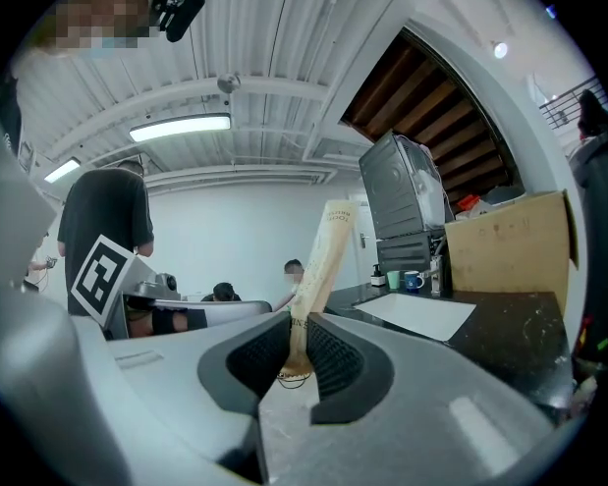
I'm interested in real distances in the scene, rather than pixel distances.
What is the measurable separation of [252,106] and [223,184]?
1425 millimetres

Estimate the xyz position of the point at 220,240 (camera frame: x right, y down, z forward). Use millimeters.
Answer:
(-1341, -43, 2202)

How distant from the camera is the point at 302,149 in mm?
2221

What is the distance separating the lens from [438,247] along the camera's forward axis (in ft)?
2.598

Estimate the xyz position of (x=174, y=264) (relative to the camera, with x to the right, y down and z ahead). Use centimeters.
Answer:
(-210.5, 36.4, 195.0)

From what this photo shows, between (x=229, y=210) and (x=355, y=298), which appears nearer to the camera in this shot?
(x=355, y=298)

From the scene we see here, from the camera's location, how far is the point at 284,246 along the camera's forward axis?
8.016 feet

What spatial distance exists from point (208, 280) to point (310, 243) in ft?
5.848

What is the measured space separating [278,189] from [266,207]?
0.424m

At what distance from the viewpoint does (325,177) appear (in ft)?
8.716

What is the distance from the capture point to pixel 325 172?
2471 mm

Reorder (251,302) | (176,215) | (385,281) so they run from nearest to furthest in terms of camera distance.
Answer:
(251,302), (385,281), (176,215)

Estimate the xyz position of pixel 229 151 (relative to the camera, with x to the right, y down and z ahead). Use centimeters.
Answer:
(-116.7, -142.8, 195.4)

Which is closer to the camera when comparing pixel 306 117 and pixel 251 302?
pixel 251 302

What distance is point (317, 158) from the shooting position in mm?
2128

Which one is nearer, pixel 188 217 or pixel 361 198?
pixel 188 217

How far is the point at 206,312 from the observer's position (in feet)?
0.330

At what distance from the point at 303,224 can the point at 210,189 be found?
1747 millimetres

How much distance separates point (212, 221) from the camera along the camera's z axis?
7.234 ft

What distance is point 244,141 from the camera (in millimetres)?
1838

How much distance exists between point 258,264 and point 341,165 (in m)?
2.166

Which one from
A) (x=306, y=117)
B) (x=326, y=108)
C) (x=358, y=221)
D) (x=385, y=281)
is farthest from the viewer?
(x=358, y=221)

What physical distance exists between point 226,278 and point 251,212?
1.148m
